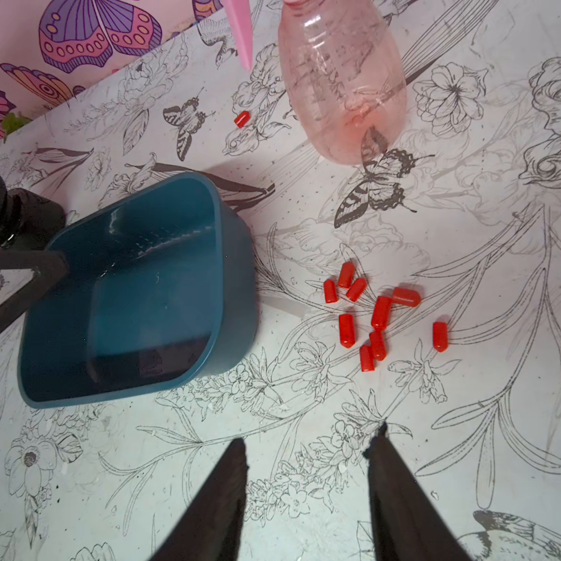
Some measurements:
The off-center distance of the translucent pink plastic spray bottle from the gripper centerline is 0.8 inches right.
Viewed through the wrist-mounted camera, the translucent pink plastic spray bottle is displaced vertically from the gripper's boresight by 4.2 inches up.
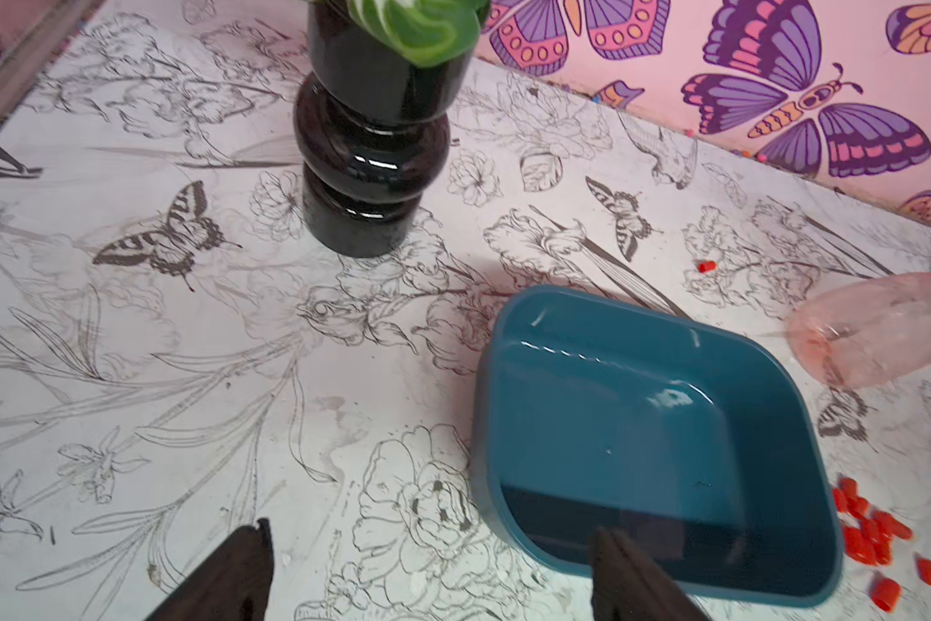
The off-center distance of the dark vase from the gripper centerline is 1.3 inches left.
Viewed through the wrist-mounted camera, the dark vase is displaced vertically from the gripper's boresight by 2.7 inches up.
